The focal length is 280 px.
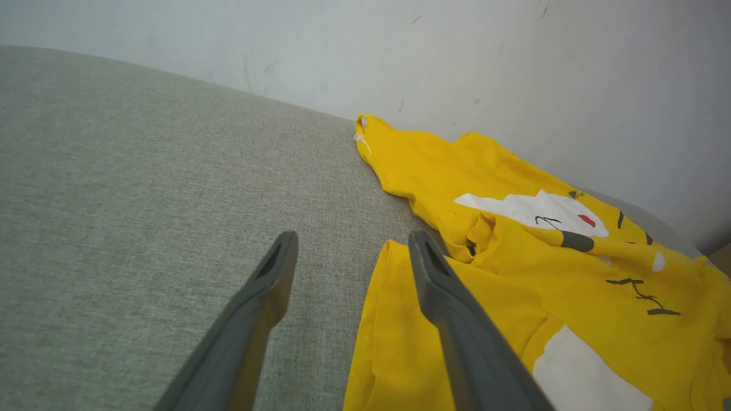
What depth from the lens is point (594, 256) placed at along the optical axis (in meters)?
0.233

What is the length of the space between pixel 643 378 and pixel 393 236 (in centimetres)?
17.6

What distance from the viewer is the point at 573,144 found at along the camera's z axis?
1.846 ft

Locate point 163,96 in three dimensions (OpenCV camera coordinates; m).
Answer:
(-0.194, -0.097, 0.269)

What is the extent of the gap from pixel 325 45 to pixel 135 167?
34.7 cm

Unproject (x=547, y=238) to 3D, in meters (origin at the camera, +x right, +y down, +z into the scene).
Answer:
(0.143, 0.033, 0.218)

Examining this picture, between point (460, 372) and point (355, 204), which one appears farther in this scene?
point (355, 204)

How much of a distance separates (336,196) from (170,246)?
108 millimetres

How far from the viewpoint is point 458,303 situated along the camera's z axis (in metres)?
0.070

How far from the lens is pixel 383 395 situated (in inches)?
4.53

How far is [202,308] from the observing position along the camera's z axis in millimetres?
128

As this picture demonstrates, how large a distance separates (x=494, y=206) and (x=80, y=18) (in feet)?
2.075

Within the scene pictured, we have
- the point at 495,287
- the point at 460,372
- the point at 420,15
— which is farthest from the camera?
the point at 420,15

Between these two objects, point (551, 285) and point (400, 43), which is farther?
point (400, 43)

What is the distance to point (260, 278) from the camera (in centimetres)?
8.1

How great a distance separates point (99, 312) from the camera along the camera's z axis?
11.5 centimetres

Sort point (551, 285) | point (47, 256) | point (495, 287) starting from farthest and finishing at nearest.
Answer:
1. point (551, 285)
2. point (495, 287)
3. point (47, 256)

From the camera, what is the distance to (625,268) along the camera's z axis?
0.798ft

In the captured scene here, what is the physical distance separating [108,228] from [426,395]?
175 millimetres

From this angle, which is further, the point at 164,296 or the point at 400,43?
the point at 400,43

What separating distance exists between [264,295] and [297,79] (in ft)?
1.507

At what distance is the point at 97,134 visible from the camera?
19.6 cm

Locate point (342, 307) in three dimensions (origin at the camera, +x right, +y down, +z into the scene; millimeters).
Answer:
(-11, 58, 148)
